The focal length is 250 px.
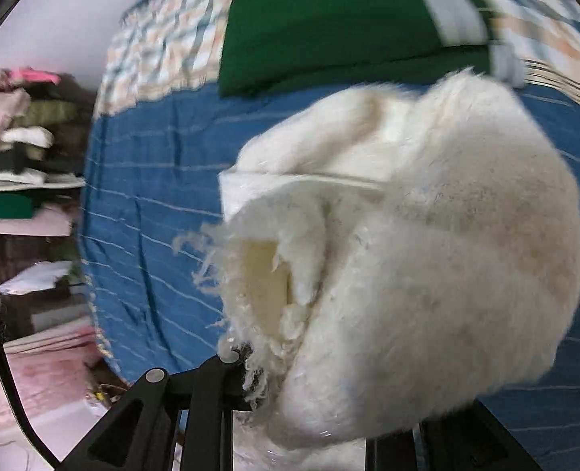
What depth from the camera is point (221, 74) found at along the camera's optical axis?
0.25 meters

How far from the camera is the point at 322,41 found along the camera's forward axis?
0.19m

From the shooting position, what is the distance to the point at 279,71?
230 millimetres

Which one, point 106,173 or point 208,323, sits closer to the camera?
point 208,323

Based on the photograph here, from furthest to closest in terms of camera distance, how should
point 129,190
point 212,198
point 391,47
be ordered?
point 129,190 → point 212,198 → point 391,47

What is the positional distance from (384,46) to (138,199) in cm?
47.2

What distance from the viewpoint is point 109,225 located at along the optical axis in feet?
1.60

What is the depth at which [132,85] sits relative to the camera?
43.0 cm

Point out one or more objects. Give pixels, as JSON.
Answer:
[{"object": "coat", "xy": [420, 255]}, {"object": "checked cover", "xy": [155, 43]}]

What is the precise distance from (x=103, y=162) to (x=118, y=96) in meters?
0.19

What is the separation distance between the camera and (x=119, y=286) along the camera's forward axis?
1.583 feet

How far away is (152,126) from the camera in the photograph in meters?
0.39

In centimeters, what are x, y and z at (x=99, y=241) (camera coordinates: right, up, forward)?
(-52.1, -0.9, 52.2)

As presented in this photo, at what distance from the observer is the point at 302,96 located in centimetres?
24.5

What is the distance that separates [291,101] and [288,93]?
0.48 inches

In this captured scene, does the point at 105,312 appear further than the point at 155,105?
Yes

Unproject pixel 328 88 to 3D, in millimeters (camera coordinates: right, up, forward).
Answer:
(39, 160, 231)

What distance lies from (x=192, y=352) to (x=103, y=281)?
386 millimetres
